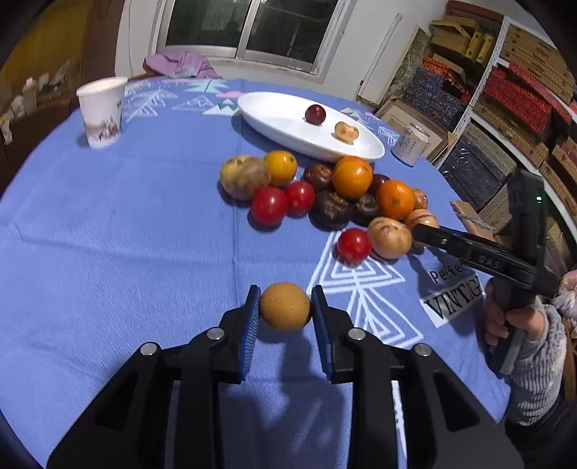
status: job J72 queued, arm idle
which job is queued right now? job J72
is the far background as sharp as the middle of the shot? no, it's a bit blurry
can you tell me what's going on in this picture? black grippers reach over a blue patterned table with a bunch of round fruit-like items, a white plate and a paper cup, while a hand holds another black tool on the right.
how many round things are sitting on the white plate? two
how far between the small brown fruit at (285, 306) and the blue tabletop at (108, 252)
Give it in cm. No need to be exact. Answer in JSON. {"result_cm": 14}
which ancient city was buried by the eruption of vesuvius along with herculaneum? pompeii
